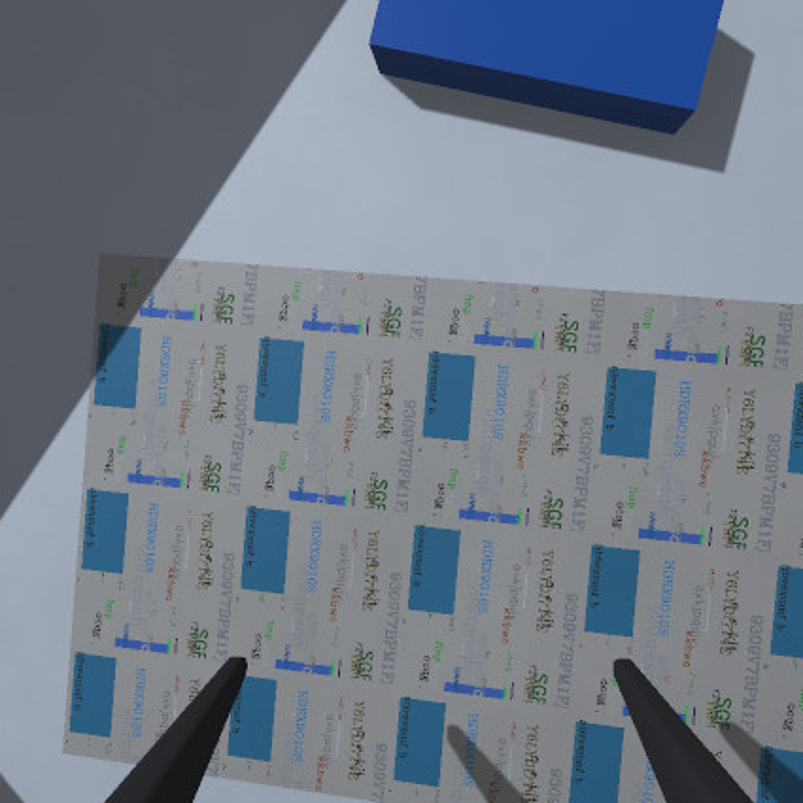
To reach the sheet of paper located at (x=456, y=529), how far do I go left or right, up or down, forward or back in mm? Answer: 10 to the right, 9 up and 75 forward
Is the block located at (x=546, y=25) less than 500 millimetres from the gripper's fingertips? Answer: yes
Fingertips to the spot at (x=603, y=271), what's the distance in mm? Number only. Answer: 151
